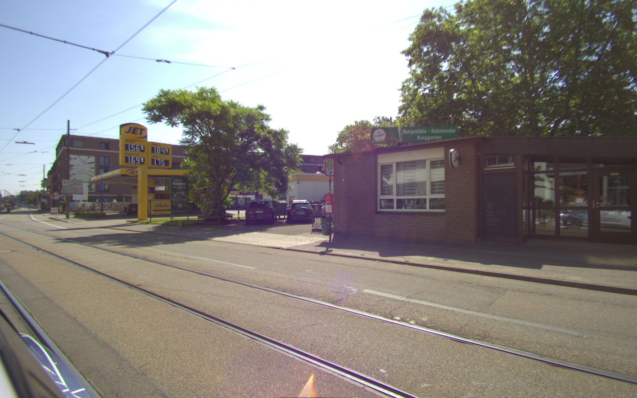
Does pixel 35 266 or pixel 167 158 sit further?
pixel 167 158

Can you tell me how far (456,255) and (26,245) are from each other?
50.4 ft

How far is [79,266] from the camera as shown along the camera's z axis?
8246mm

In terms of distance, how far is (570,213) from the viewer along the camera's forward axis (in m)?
11.2

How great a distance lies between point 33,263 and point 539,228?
15.9 metres

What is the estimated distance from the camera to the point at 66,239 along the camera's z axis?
50.9ft

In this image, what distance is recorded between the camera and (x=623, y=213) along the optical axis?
1073cm

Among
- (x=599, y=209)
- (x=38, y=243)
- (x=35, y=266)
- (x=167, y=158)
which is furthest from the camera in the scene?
(x=167, y=158)

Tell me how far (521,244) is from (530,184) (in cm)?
218

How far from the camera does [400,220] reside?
40.6ft

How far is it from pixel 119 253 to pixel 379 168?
9.67 m

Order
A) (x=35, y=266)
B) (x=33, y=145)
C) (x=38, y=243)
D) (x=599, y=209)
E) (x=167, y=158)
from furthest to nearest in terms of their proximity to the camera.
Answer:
(x=33, y=145) > (x=167, y=158) > (x=38, y=243) > (x=599, y=209) > (x=35, y=266)

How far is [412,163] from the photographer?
12.7 meters

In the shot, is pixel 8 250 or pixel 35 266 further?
pixel 8 250

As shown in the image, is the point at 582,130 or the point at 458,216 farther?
the point at 582,130

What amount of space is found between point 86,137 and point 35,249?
82.0m

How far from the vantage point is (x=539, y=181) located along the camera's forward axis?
1080 cm

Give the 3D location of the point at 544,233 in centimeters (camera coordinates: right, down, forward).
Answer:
(816, 122, 1168)

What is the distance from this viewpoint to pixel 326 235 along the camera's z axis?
40.8ft

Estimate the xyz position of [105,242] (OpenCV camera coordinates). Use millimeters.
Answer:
(-8811, 1819, 14000)

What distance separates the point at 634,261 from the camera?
7546 millimetres

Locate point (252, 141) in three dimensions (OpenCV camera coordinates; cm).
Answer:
(-410, -366, 2224)

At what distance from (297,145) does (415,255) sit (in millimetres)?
17034
